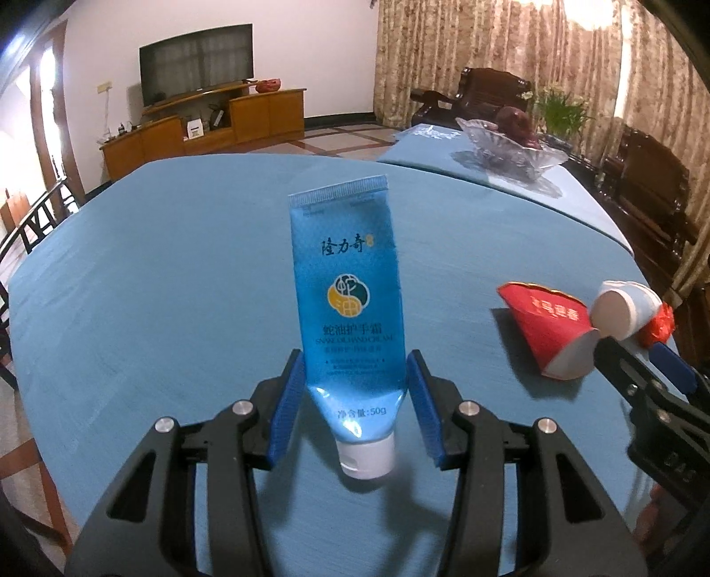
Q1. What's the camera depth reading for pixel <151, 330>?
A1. Approximately 0.178m

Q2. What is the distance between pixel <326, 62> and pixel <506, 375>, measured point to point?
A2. Approximately 3.603m

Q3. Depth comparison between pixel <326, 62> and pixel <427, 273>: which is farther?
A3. Pixel <326, 62>

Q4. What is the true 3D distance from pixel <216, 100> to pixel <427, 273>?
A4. Approximately 2.873m

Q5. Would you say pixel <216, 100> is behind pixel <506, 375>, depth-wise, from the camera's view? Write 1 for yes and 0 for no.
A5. 1

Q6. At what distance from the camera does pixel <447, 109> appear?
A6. Approximately 2.073m

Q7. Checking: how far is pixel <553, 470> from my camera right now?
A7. Approximately 0.044m

